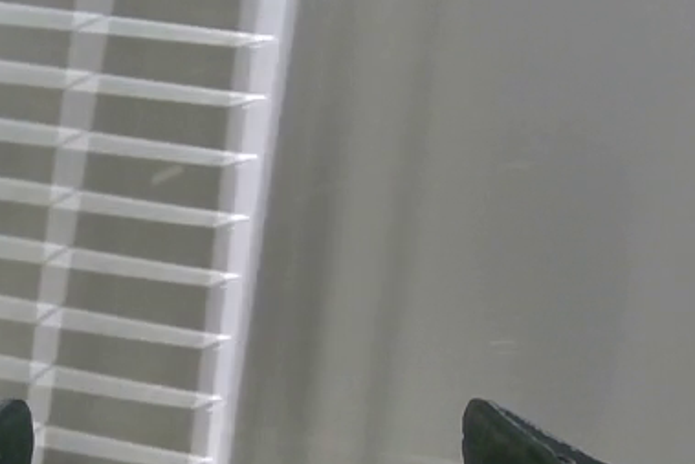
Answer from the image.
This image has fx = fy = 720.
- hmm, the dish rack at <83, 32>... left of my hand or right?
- Left
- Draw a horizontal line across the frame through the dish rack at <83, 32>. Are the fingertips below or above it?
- Below
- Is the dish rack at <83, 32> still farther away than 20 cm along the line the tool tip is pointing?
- Yes
